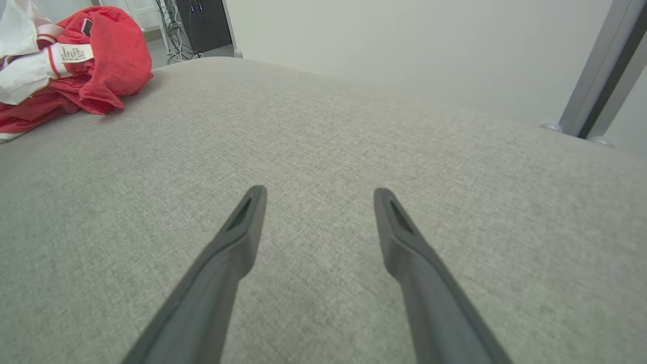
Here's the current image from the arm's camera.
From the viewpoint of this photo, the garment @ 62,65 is 27.5 cm away.
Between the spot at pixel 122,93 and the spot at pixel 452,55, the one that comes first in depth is the spot at pixel 122,93.
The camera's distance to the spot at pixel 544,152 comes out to 19.4 cm.
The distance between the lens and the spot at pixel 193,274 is 6.9 cm.
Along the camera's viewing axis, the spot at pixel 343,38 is 66.0 cm out.
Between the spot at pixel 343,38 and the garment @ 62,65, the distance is 55.1 cm.
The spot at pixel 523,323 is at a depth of 10.1 cm.
